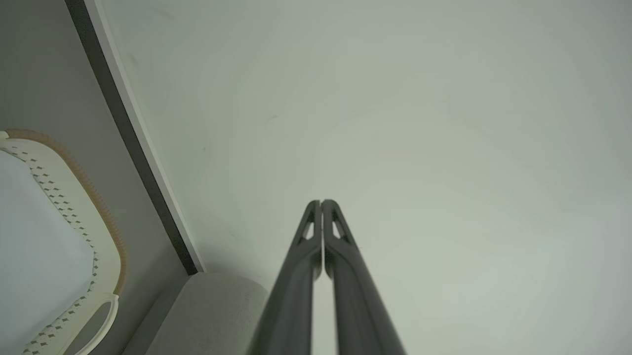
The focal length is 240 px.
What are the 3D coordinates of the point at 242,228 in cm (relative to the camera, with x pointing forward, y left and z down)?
(71.8, 22.0, 12.0)

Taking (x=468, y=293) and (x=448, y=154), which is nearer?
(x=448, y=154)

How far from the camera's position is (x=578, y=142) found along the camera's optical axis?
1.731 feet

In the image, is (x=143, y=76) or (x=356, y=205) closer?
(x=143, y=76)

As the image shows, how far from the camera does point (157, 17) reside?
443mm

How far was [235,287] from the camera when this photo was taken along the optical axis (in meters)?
0.67

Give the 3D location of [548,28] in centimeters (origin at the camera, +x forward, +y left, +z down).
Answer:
(41.9, -43.1, -29.8)

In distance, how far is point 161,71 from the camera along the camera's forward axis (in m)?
0.49

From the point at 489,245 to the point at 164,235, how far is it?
38.50 inches

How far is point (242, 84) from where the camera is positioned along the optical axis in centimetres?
50.3

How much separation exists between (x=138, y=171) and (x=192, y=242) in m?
0.26

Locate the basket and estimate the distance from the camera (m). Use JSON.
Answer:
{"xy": [74, 196], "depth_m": 0.350}

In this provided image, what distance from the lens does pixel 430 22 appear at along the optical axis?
1.418ft

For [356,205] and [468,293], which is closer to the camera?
[356,205]

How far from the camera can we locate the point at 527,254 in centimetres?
71.6

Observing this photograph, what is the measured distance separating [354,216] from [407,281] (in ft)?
1.10

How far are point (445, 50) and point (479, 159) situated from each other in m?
0.27

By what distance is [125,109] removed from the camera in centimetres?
53.2
